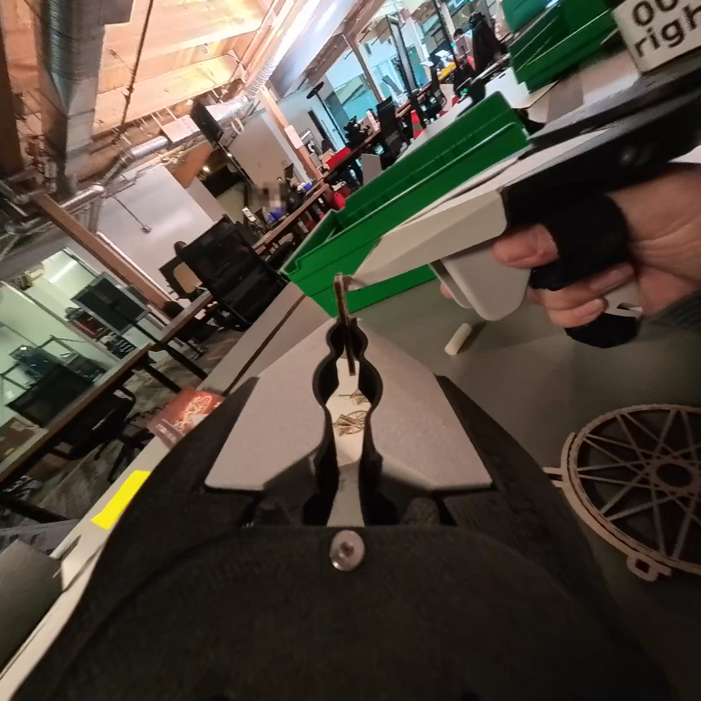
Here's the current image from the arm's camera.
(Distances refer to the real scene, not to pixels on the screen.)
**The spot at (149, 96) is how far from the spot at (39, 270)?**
~10.8 feet

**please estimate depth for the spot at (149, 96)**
~15.5 feet

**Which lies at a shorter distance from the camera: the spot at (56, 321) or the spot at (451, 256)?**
The spot at (451, 256)

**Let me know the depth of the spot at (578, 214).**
~0.3 feet

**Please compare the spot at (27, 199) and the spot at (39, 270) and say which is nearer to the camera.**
The spot at (27, 199)

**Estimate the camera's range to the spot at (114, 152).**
~15.8 feet

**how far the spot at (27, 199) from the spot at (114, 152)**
~6.2 feet

